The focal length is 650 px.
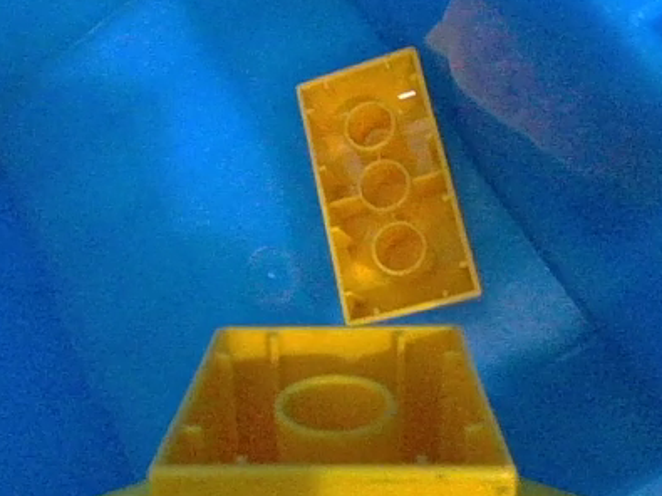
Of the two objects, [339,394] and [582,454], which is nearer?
[339,394]

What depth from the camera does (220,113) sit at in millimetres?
199

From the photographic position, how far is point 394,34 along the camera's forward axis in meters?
0.167

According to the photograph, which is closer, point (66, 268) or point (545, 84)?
point (545, 84)

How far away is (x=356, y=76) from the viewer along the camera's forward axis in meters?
0.162

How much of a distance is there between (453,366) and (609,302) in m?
0.063

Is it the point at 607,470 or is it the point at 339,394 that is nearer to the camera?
the point at 339,394

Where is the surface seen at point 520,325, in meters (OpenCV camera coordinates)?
(0.047, 0.019, 0.161)

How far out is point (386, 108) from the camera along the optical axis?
15.9 cm

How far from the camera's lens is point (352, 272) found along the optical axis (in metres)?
0.155

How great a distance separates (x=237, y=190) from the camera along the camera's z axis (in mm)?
192

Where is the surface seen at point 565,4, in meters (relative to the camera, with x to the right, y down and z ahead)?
(0.024, -0.025, 0.067)

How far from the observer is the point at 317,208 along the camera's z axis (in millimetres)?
183

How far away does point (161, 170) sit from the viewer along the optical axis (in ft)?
0.657

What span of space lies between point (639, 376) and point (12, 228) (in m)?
0.181

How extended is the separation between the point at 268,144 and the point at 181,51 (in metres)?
0.046

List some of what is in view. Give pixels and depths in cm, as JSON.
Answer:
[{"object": "yellow brick", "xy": [331, 448], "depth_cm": 6.7}]

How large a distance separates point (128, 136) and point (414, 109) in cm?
9.7
